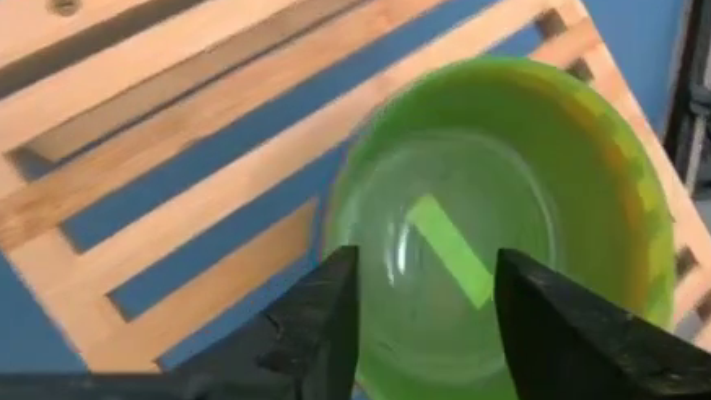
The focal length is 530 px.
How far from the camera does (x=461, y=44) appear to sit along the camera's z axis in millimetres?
215

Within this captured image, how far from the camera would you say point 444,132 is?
18.4 cm

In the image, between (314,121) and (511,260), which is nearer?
(511,260)

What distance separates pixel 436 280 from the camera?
182 mm

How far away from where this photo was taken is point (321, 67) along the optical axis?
0.20 meters

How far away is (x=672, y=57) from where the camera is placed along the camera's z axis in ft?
1.59

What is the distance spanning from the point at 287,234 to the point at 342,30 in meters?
0.08

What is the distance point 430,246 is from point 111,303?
0.11 meters

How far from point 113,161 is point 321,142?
0.07 metres

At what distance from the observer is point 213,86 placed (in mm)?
186

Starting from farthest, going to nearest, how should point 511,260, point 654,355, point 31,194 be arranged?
point 31,194, point 511,260, point 654,355

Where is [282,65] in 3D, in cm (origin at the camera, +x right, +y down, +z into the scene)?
(-2.7, -4.9, 19.3)

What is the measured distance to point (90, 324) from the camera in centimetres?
17.2

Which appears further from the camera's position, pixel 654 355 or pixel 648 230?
pixel 648 230

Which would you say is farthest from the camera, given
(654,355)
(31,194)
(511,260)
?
(31,194)

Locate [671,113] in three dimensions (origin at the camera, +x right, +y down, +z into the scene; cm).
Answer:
(29.4, -8.1, 47.4)

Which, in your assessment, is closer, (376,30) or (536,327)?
(536,327)

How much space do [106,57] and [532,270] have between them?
0.16 m

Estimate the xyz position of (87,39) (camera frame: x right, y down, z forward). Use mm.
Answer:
(-92, -55, 182)

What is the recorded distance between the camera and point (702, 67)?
474mm

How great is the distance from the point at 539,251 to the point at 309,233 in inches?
3.37

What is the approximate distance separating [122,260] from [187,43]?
7.8cm

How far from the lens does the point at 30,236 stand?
0.17m
